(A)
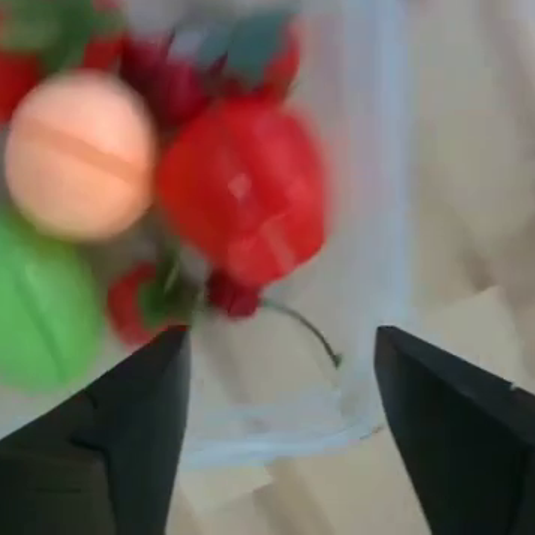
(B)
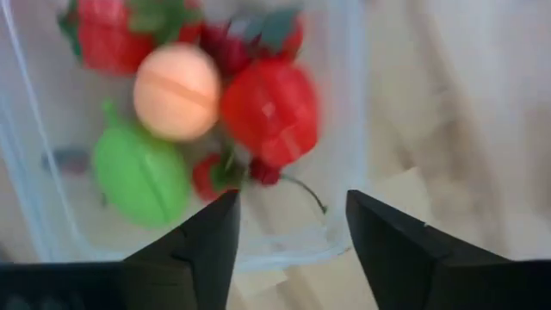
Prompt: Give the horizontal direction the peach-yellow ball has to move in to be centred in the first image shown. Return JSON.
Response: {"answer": "right"}

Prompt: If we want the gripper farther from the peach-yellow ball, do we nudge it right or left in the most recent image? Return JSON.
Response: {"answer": "right"}

